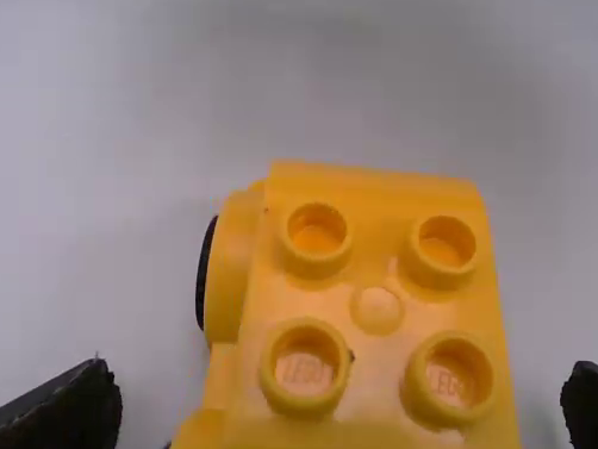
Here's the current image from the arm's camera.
Sideways adjustment for the yellow build in inches? That's 0.5 in to the right.
